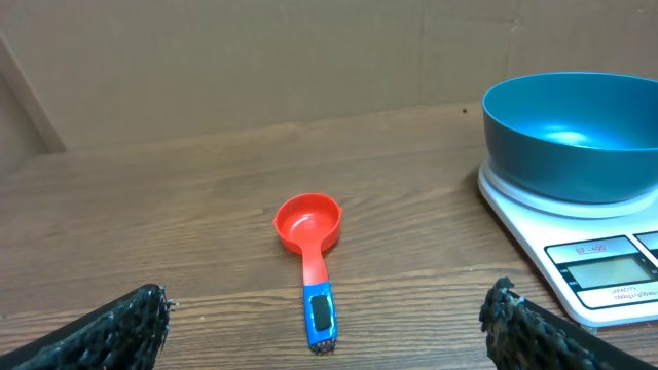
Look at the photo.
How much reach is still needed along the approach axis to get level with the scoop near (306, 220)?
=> About 0.22 m.
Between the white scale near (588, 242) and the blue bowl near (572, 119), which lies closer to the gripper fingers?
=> The white scale — that one's closer.
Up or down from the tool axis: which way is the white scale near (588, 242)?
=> Move down.
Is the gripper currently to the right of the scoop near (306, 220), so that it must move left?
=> yes
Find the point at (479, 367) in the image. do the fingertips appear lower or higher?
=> In the image, the fingertips appear higher than the point at (479, 367).
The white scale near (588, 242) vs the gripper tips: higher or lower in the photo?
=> In the photo, the white scale near (588, 242) appears higher than the gripper tips.
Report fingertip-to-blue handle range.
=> Around 0.17 m, I'd say.
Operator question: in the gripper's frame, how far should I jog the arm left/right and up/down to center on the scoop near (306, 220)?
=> Shift 0.02 m left and 0.11 m down.
